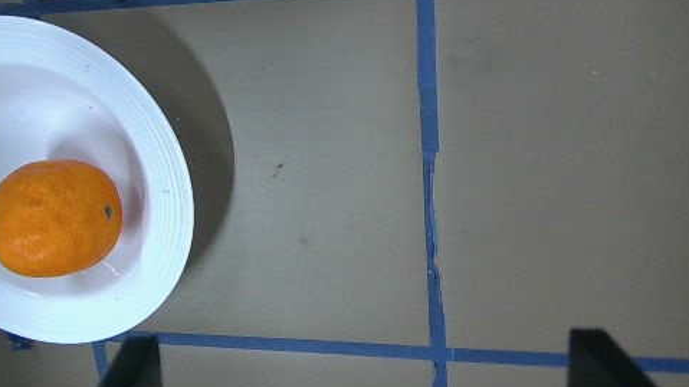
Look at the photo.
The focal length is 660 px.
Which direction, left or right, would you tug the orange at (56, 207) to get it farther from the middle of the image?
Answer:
Left.
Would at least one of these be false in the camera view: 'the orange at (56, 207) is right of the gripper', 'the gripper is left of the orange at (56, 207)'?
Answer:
Yes.
